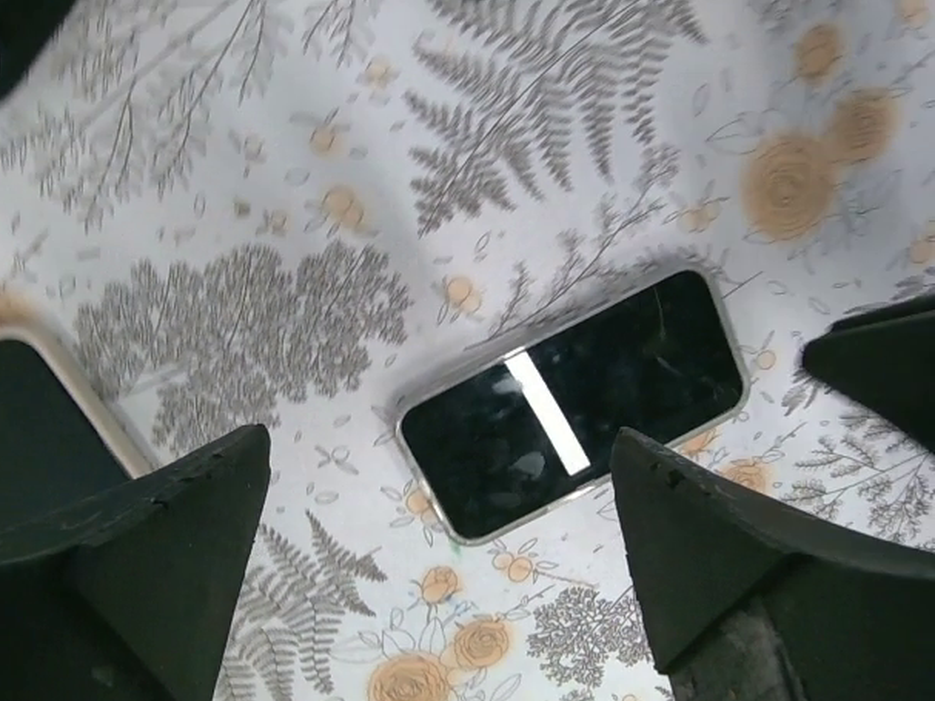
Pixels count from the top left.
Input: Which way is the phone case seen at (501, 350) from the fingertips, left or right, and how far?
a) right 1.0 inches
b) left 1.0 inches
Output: a
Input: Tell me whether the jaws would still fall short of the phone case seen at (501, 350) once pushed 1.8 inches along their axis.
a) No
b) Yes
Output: b
